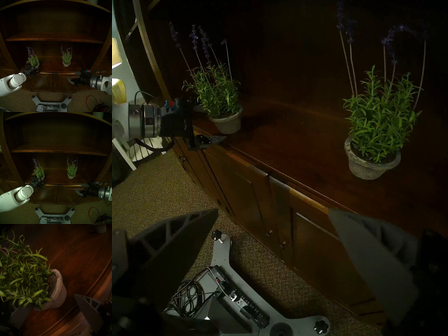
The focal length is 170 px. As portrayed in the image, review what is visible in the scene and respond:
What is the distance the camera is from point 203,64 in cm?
53.2

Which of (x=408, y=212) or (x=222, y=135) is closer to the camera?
(x=408, y=212)

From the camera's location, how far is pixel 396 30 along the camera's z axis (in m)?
0.17

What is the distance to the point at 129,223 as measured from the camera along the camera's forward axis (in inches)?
44.14

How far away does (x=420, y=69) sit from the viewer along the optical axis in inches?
11.37

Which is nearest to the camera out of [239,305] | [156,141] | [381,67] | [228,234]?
[381,67]

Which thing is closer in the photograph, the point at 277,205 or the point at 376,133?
the point at 376,133

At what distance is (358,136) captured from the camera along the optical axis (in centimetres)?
26.7

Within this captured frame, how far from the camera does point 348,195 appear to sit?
0.30 m

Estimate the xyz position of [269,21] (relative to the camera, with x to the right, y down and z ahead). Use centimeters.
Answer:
(-2.8, -43.1, 42.4)

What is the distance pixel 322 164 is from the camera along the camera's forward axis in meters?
0.36

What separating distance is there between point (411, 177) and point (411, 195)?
50 millimetres

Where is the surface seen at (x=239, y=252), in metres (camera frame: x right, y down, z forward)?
(-0.242, 0.511, 0.960)

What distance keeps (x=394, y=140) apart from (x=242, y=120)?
44.0 centimetres

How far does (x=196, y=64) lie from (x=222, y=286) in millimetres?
930

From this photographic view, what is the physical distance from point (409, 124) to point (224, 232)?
112.4cm

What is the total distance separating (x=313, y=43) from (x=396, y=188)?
406 millimetres

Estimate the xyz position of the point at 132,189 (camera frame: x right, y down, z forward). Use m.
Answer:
(-1.447, 0.212, 1.386)

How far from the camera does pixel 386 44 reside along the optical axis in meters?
0.20

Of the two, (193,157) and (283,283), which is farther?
(283,283)

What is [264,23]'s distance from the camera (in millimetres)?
437

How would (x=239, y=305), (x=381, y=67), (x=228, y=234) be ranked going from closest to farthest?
(x=381, y=67)
(x=239, y=305)
(x=228, y=234)

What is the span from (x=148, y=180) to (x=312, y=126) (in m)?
1.72
